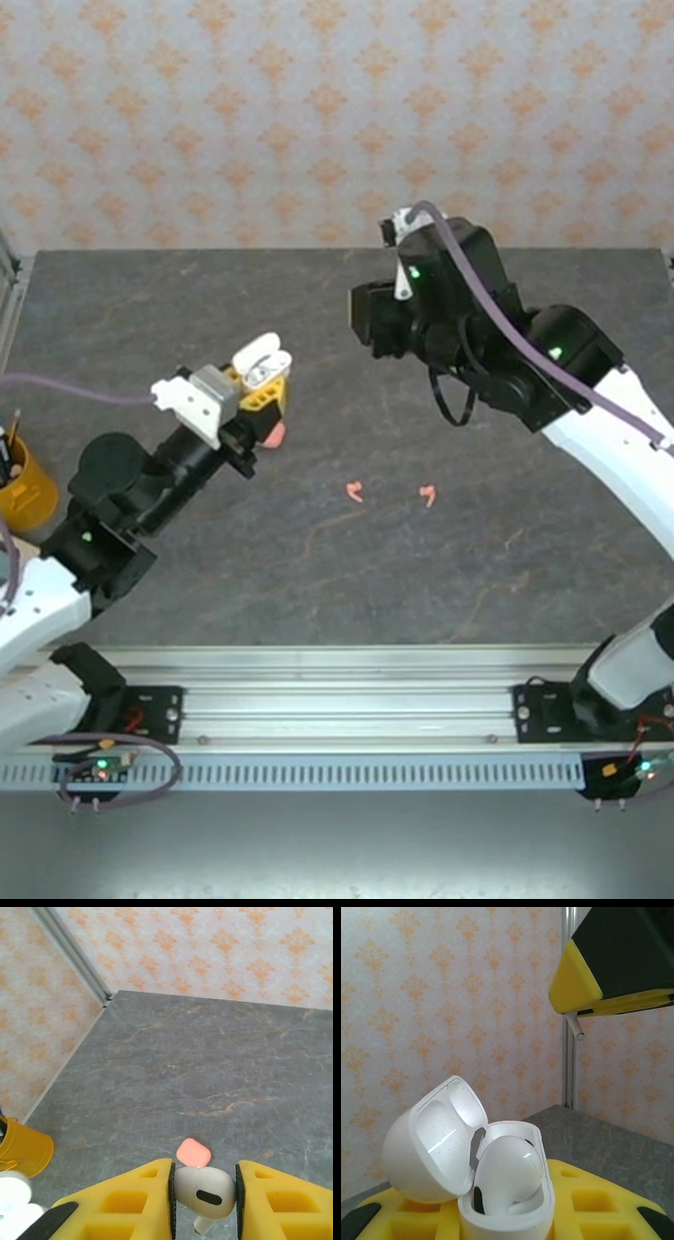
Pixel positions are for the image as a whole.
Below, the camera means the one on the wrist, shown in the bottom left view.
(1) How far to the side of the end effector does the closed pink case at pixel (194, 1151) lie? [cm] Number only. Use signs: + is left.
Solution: 2.3
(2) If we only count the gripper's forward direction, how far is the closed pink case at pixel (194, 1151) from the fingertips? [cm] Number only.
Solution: 29.4
